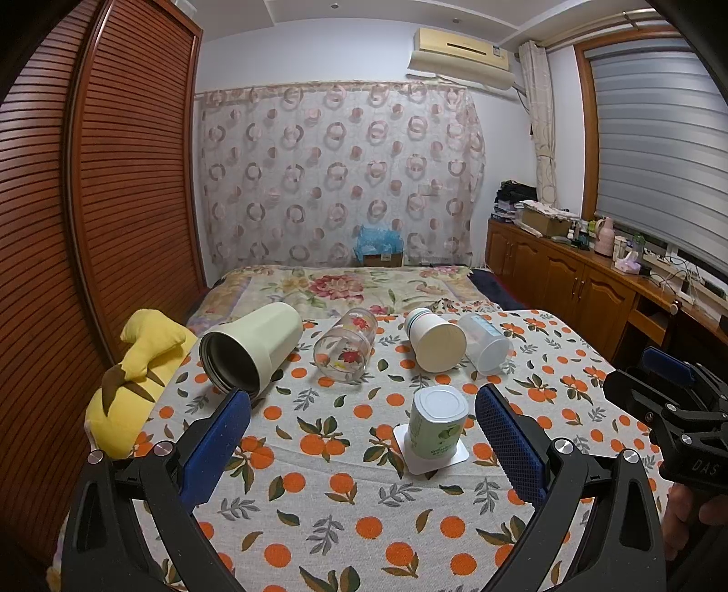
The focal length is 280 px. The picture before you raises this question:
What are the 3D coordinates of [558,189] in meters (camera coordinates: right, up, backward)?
(1.586, 0.984, -1.716)

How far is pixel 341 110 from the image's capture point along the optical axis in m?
1.755

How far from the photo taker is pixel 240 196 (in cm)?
195.8

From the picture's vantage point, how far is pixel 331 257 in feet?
7.431

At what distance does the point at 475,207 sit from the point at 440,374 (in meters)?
2.273

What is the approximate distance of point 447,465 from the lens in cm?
22.7

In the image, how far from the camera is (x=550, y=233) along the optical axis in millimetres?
1526

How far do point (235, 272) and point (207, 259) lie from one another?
999mm

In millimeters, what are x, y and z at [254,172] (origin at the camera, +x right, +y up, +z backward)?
(-863, 1082, -1891)

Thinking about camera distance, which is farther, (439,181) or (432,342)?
(439,181)

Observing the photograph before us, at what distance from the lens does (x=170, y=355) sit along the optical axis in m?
0.525

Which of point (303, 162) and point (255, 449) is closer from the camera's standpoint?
point (255, 449)

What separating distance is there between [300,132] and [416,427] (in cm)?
221.9

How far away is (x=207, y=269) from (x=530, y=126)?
10.579ft

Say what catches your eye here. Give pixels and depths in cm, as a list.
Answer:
- white square coaster (437, 464): 22.9 cm

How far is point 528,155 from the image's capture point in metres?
1.955

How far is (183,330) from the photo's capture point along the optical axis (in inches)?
22.36

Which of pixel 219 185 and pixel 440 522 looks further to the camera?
pixel 219 185
